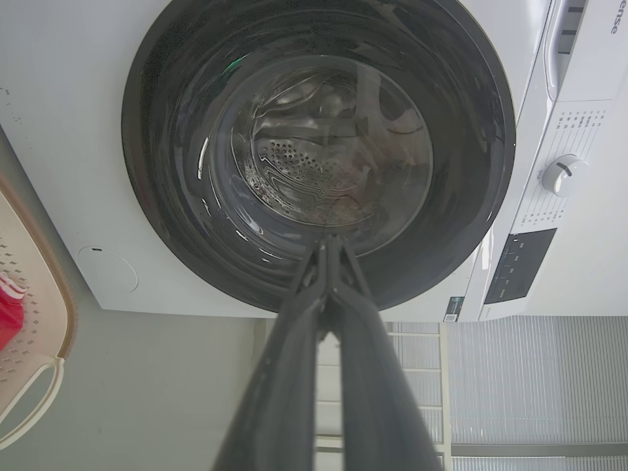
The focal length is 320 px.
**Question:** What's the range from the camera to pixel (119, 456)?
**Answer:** Roughly 777 millimeters

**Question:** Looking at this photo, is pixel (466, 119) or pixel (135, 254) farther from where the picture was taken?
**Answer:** Pixel (135, 254)

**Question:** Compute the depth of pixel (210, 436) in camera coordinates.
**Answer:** Roughly 1274 millimeters

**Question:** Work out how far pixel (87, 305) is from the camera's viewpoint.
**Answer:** Roughly 676 millimeters

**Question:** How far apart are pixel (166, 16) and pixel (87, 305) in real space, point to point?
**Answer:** Roughly 591 millimeters

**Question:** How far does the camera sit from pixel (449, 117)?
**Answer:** Roughly 379 millimeters

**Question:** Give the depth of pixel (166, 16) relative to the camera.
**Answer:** Roughly 335 millimeters

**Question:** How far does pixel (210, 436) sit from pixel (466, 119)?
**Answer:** Roughly 1414 millimeters

